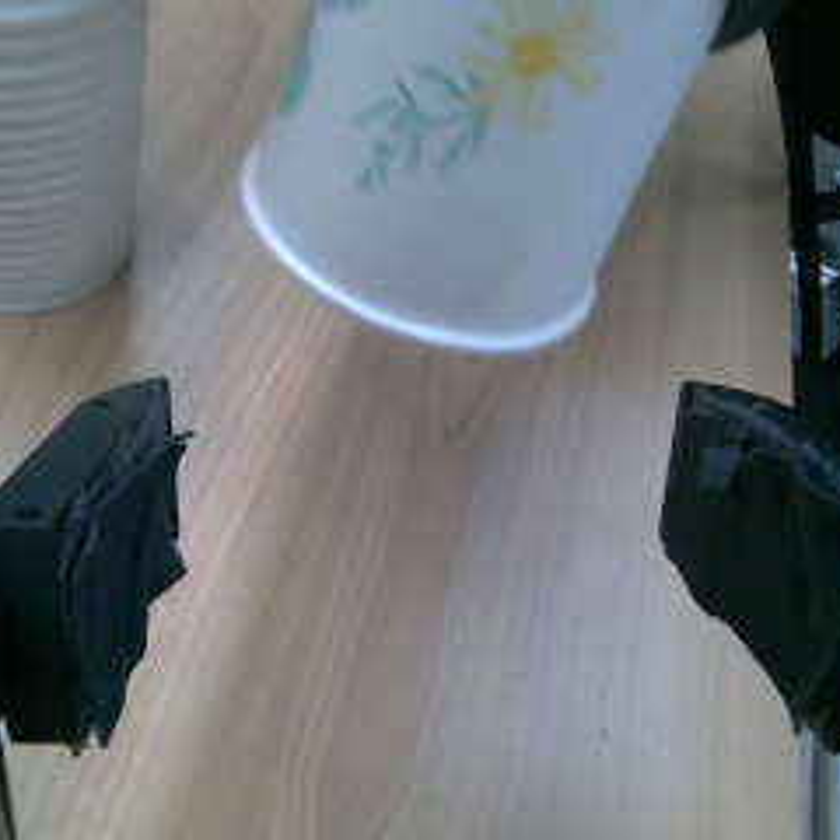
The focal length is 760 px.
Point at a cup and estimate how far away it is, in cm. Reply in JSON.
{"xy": [453, 152], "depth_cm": 10.5}
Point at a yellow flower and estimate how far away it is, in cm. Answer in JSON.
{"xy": [551, 36], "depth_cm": 9.5}
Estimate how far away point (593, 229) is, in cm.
11.7
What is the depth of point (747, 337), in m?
0.298
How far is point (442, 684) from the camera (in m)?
0.201
